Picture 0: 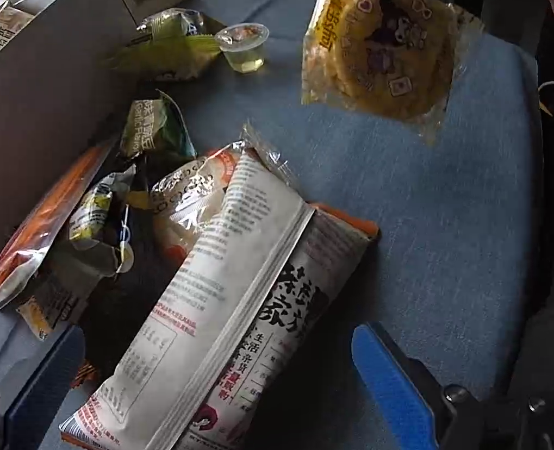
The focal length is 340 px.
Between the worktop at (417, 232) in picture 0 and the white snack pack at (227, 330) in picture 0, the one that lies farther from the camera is the worktop.
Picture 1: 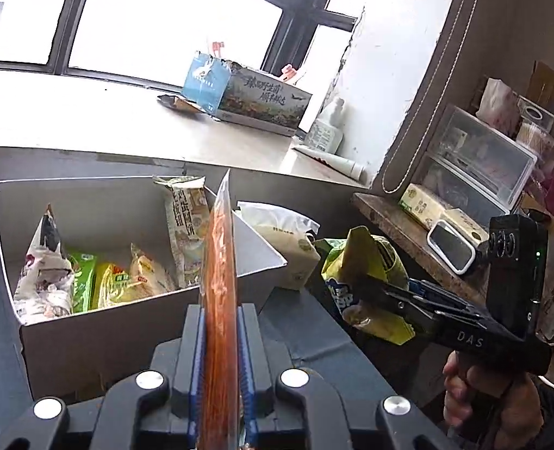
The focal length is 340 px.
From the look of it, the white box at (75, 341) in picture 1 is 20.8 centimetres from the camera.
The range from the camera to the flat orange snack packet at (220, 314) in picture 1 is 10.9 centimetres.
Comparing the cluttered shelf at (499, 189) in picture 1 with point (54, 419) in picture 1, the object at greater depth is the cluttered shelf at (499, 189) in picture 1.
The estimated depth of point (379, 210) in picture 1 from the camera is 78.6 centimetres.
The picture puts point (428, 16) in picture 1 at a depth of 70.7 centimetres.
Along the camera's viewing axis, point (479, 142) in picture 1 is 83.1 centimetres out.
